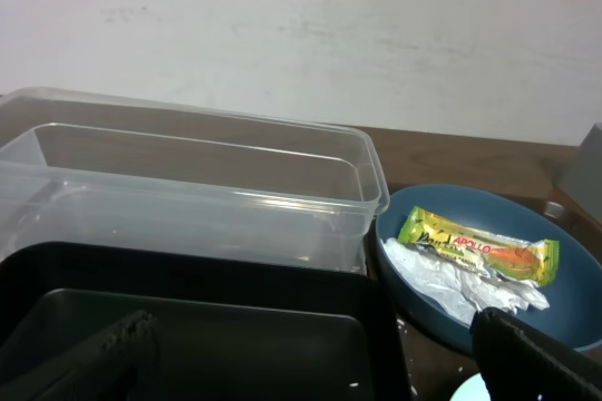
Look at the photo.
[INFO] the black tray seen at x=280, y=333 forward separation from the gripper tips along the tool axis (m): 0.13
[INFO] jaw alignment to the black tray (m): left by 0.02 / down by 0.13
